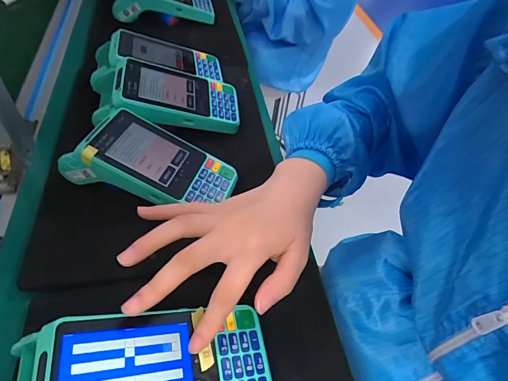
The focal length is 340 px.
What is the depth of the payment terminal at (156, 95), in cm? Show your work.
Edges: (91, 78), (239, 116)
Actual span ~ 18.9 cm
Span in pixels = sqrt((239 - 91)**2 + (116 - 78)**2) = 153 px
Depth = focal length * actual span / span in pixels = 340 * 18.9 / 153 = 42.0 cm
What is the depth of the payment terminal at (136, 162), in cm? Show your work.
Edges: (63, 154), (230, 195)
Actual span ~ 18.1 cm
Span in pixels = sqrt((230 - 63)**2 + (195 - 154)**2) = 172 px
Depth = focal length * actual span / span in pixels = 340 * 18.1 / 172 = 35.8 cm
